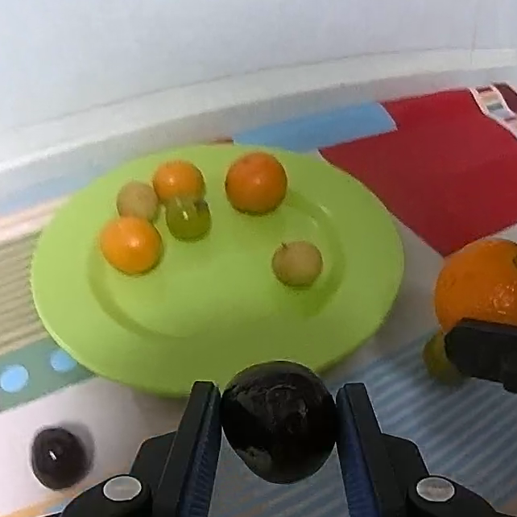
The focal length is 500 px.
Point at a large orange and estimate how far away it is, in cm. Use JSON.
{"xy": [495, 282], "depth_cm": 14.3}
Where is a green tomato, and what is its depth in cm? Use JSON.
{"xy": [187, 217], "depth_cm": 29.1}
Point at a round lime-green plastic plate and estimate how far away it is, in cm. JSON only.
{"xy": [209, 311], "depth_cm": 26.3}
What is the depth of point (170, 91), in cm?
35.3
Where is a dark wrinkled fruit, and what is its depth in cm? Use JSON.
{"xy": [276, 409], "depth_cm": 10.7}
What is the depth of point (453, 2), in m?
0.433
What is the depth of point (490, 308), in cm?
14.3
